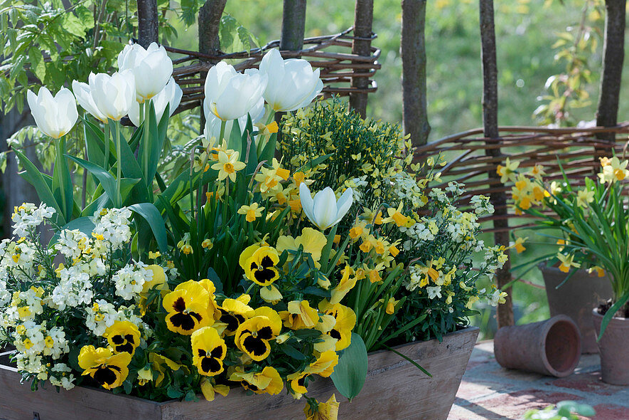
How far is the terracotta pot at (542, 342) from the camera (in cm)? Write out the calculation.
Opposite edges: (493, 345), (581, 345)
Real size ≈ 12.6 cm
Size in the image = 581 − 493 = 88 px
Focal length ≈ 2980 px
Distance from the camera = focal length × real size / size in the image = 2980 × 12.6 / 88 = 426.7 cm
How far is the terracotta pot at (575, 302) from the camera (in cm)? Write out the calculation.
Opposite edges: (582, 270), (582, 353)
Real size ≈ 12.3 cm
Size in the image = 353 − 270 = 83 px
Distance from the camera = focal length × real size / size in the image = 2980 × 12.3 / 83 = 441.6 cm
